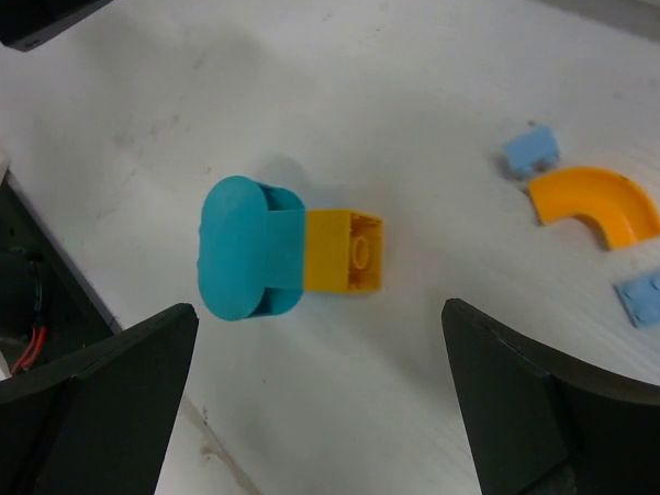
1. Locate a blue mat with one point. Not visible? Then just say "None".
None
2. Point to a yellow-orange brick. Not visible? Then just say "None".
x=348, y=251
